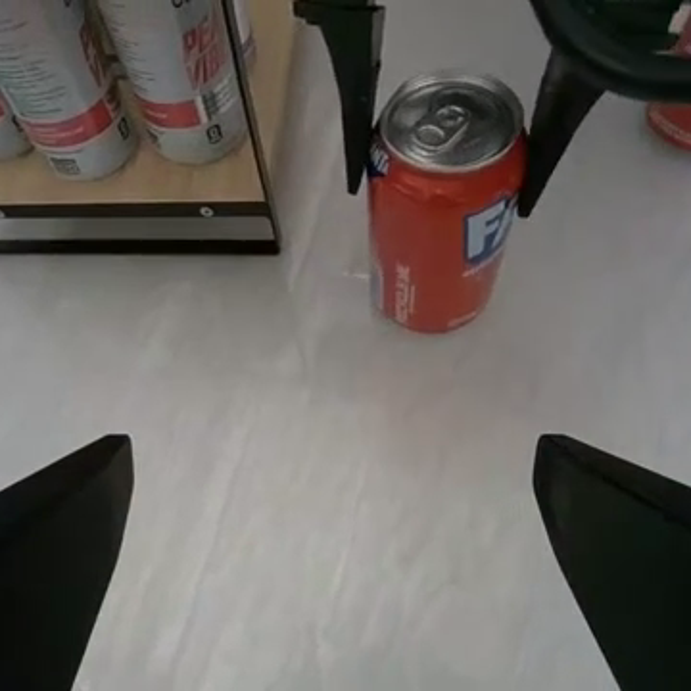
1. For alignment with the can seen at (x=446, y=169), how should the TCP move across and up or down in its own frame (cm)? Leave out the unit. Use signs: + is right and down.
(5.2, -4.1)
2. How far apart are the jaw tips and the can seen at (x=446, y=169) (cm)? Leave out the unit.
14.7
